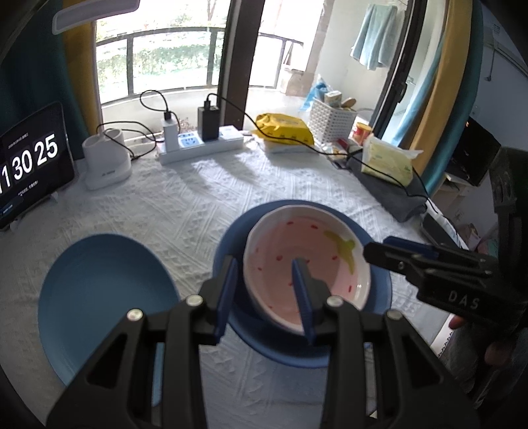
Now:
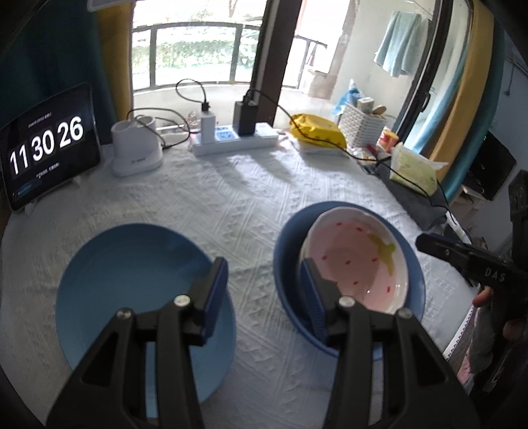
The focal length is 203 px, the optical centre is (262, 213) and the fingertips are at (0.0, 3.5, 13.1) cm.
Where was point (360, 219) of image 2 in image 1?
[314, 216]
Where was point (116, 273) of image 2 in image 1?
[88, 281]
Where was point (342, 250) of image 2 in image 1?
[298, 249]
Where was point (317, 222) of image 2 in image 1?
[260, 223]
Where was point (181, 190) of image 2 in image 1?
[146, 199]
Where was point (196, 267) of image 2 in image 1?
[153, 273]
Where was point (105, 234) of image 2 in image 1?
[77, 245]
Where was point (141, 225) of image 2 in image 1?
[106, 235]
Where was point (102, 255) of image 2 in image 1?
[75, 265]
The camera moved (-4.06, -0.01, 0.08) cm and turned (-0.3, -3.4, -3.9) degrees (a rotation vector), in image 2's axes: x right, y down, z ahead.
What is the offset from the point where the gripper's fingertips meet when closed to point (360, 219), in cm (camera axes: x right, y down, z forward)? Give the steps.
Match in image 1: (314, 216)
Lens distortion: too large to triangulate
Depth by eye ≈ 19.8 cm
Right of the camera ≈ 10.5 cm
Down from the camera ≈ 0.6 cm
Offset = (right, down, depth) − fingertips = (10.5, 0.6, 19.8) − (0.0, 3.5, 13.1) = (10.5, -2.9, 6.7) cm
Between the fingers? no
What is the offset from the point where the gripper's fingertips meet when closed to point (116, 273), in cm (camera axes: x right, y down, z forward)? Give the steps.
Match in image 1: (88, 281)
Lens distortion: too large to triangulate
Depth by eye ≈ 17.5 cm
Right of the camera ≈ -16.2 cm
Down from the camera ≈ 6.7 cm
Offset = (right, down, depth) − fingertips = (-16.2, 6.7, 17.5) − (0.0, 3.5, 13.1) = (-16.2, 3.2, 4.4) cm
Between the fingers? no
